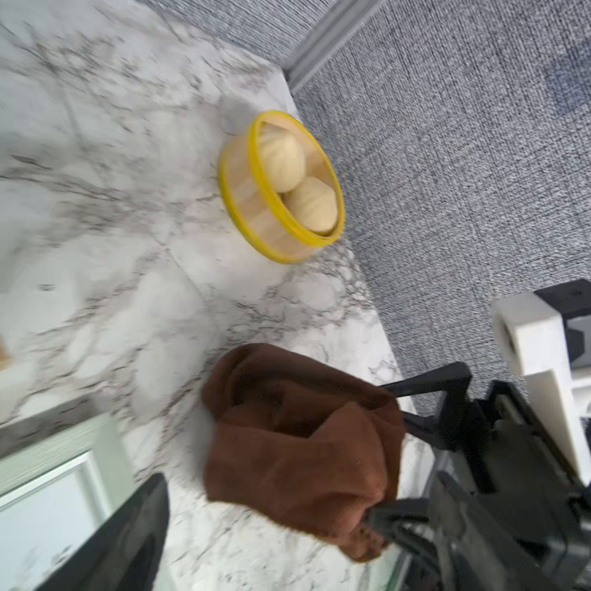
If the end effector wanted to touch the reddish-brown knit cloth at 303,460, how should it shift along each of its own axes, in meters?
Move the gripper 0.007 meters to the right, 0.066 meters down and 0.061 meters forward.

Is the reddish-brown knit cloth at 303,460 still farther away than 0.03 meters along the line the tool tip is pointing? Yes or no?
Yes.

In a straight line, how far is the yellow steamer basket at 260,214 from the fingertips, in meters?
0.291 meters from the fingertips.

